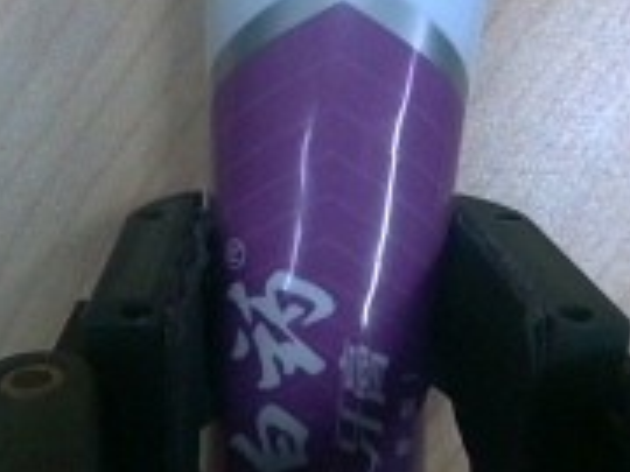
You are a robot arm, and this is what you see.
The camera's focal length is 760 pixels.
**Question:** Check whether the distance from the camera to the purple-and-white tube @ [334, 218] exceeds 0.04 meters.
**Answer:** Yes.

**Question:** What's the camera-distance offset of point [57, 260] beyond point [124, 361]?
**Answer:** Approx. 0.041 meters.

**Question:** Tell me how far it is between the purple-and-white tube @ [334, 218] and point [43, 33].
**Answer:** Approx. 0.056 meters.

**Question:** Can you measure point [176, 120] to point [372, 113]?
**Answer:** Approx. 0.040 meters.

